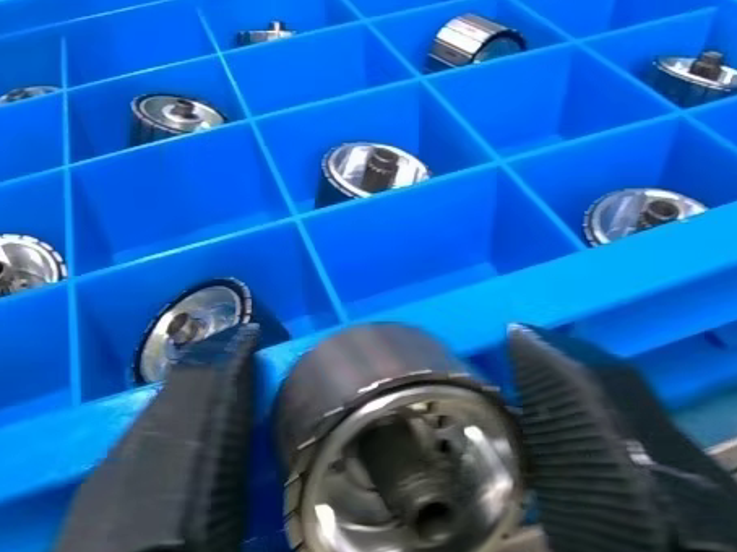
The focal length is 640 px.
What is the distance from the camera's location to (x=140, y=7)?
0.241 m

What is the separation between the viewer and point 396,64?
21.4cm

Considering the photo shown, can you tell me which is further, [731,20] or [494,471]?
[731,20]

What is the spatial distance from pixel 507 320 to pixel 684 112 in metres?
0.108

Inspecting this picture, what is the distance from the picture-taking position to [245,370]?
0.277ft

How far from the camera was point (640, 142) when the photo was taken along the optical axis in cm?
17.7

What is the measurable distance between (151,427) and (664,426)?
0.181 feet

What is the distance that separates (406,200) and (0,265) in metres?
0.107

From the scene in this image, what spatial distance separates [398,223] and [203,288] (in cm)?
5.1

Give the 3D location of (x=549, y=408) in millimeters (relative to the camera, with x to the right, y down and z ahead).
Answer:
(23, 17, 84)

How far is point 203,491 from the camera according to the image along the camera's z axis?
0.061 metres

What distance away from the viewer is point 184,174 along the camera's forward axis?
18.8cm

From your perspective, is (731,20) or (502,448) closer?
(502,448)

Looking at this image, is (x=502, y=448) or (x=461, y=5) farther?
(x=461, y=5)

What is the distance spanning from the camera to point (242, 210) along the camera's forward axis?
0.201 metres

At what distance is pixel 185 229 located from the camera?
198mm

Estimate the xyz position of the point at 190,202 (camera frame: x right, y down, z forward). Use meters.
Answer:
(-0.055, -0.023, 0.194)

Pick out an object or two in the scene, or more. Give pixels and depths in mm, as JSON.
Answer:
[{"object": "metal roller", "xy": [405, 479], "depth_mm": 77}]
